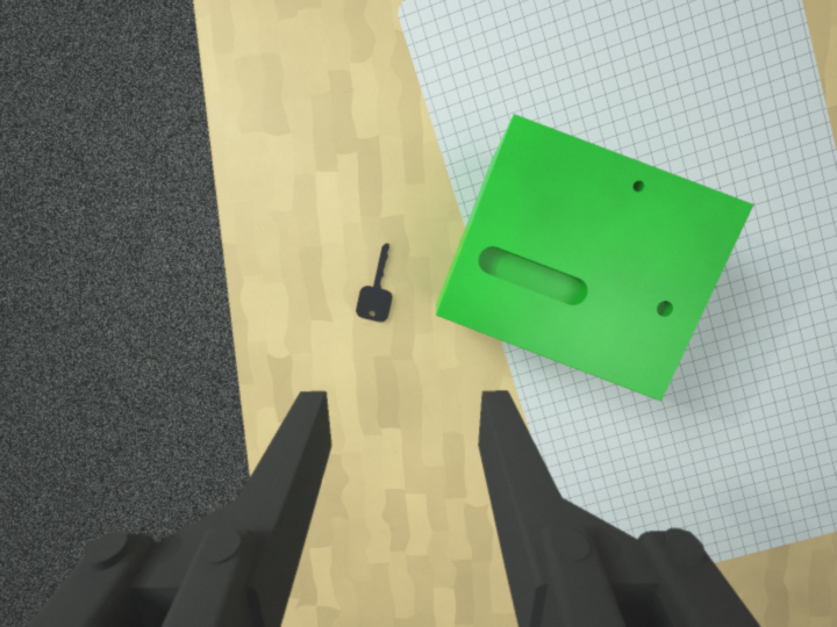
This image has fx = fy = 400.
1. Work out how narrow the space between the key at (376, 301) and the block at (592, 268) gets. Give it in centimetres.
3
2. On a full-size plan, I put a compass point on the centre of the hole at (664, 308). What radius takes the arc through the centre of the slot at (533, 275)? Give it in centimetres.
7
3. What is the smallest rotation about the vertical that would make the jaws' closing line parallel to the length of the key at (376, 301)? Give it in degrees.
77
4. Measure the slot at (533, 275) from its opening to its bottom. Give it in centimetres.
1
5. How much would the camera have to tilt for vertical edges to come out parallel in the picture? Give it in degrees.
83
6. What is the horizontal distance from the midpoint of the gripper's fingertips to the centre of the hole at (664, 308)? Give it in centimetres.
12
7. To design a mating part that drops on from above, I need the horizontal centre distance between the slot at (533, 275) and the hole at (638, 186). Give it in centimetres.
6
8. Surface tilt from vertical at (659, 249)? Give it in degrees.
90
